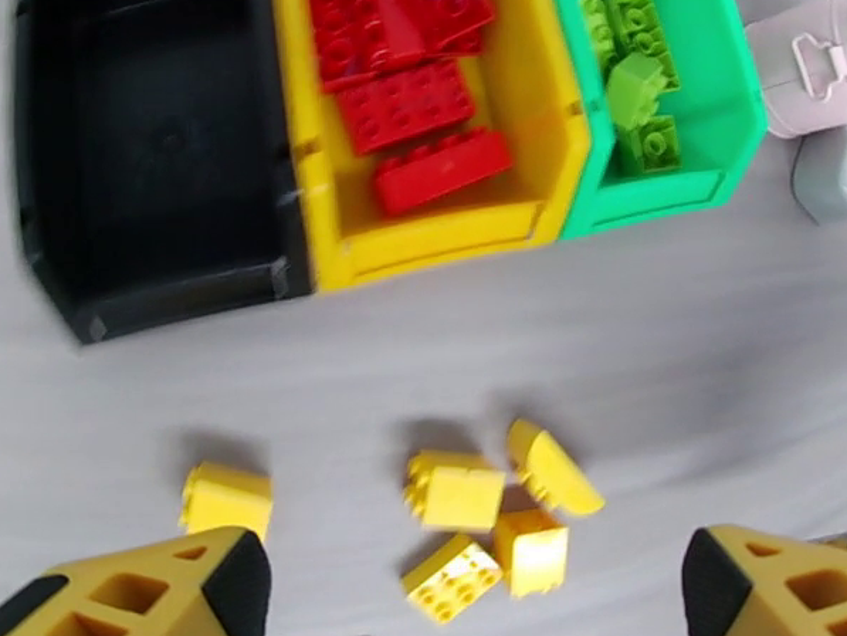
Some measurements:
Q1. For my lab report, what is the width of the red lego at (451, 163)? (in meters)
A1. roughly 0.025 meters

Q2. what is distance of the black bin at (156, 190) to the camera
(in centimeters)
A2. Depth: 26.2 centimeters.

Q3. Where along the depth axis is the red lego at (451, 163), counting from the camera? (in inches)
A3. 10.8 inches.

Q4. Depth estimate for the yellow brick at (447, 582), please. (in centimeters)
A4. That's 29.6 centimeters.

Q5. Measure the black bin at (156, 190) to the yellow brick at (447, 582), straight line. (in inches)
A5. Roughly 10.0 inches in a straight line.

